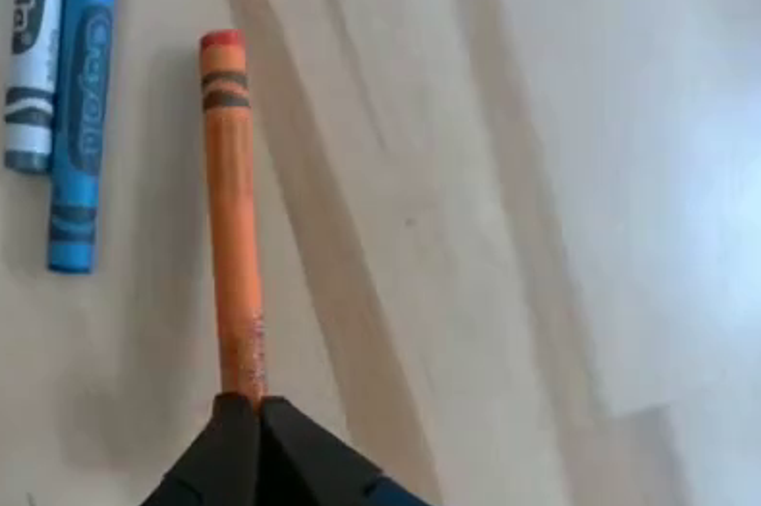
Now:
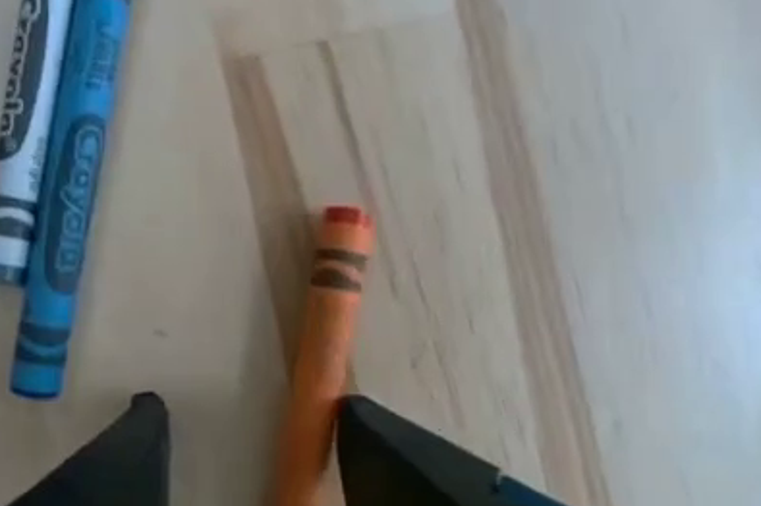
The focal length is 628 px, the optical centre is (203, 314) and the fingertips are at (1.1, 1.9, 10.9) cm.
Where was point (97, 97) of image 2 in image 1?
out of view
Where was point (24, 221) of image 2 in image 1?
[45, 110]
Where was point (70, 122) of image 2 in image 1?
[80, 13]
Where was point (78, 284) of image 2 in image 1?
[101, 165]
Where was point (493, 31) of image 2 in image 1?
out of view
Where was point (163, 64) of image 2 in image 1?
out of view
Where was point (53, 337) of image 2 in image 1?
[82, 214]
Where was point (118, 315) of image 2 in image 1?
[138, 189]
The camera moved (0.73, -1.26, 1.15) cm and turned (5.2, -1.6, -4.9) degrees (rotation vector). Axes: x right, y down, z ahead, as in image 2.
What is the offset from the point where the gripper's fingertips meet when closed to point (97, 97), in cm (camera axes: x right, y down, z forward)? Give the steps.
Same point in image 1: out of view, so can't triangulate
Estimated depth ~ 10.0 cm
Right of the camera = (x - centre x) * depth / focal length = (97 - 203) * 10.0 / 628 = -1.7 cm
Down from the camera = (y - centre y) * depth / focal length = (97 - 314) * 10.0 / 628 = -3.5 cm
From the fingertips = (right, down, depth) - fingertips = (-1.7, -3.5, 10.0) - (1.1, 1.9, 10.9) = (-2.8, -5.4, -0.9) cm
Between the fingers? no
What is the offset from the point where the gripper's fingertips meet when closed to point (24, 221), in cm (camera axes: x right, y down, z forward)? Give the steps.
Same point in image 1: (45, 110)
Lens distortion: small
Corrected for the turn = (45, 110) rotated by (-5.2, 1.6, 4.9) degrees = (82, 161)
Shift in y = 161 - 221 = -60 px
Pixels from centre = 161 - 314 = -153 px
Depth = (focal length * move down - pixels from centre * move ahead) / shift = (628 * (-1.26) - (-153) * 1.15) / (-60) = (-791.28 - (-175.95)) / (-60) = -615.33 / (-60) = 10.3 cm
Right of the camera = (x - centre x) * depth / focal length = (24 - 203) * 10.3 / 628 = -2.9 cm
Down from the camera = (y - centre y) * depth / focal length = (221 - 314) * 10.3 / 628 = -1.5 cm
From the fingertips = (right, down, depth) - fingertips = (-2.9, -1.5, 10.3) - (1.1, 1.9, 10.9) = (-4.0, -3.4, -0.6) cm
Between the fingers? no
